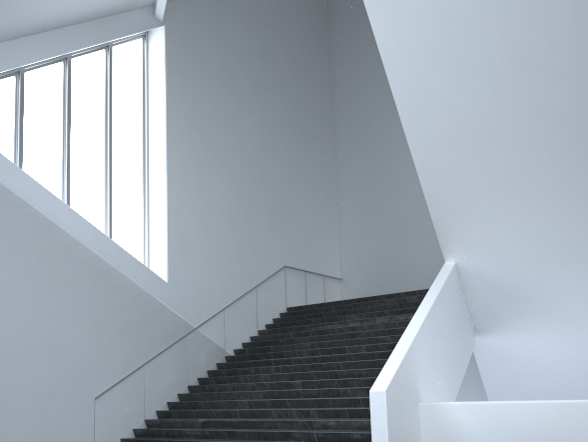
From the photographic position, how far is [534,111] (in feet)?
43.6

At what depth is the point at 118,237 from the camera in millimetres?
18518

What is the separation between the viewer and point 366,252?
25838 mm

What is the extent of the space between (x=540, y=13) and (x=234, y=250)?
1106 cm

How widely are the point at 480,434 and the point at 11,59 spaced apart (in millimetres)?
10114

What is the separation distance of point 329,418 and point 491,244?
4.39 m

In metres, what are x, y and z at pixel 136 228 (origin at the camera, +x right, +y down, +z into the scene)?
(-3.44, 0.16, 19.10)

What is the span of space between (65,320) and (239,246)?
6443mm

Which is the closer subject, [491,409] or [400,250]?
[491,409]

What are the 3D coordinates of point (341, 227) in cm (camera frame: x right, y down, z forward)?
(141, 20, 2663)

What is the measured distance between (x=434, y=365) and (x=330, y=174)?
12.7m

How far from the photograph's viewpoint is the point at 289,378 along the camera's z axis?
57.1 ft

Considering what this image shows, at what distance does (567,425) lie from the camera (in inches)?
460

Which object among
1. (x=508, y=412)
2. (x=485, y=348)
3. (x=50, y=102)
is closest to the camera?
(x=508, y=412)

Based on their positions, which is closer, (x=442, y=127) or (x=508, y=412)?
(x=508, y=412)

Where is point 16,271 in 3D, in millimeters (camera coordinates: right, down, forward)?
(-4814, 873, 15020)

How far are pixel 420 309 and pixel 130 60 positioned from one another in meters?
9.07

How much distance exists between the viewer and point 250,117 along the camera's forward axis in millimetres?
22879

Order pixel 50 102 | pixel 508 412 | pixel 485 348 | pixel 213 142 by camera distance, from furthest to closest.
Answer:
pixel 213 142, pixel 485 348, pixel 50 102, pixel 508 412

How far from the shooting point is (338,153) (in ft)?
88.8

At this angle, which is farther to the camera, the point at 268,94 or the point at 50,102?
the point at 268,94

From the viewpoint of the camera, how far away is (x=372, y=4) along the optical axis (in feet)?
44.4

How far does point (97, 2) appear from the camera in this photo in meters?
17.1
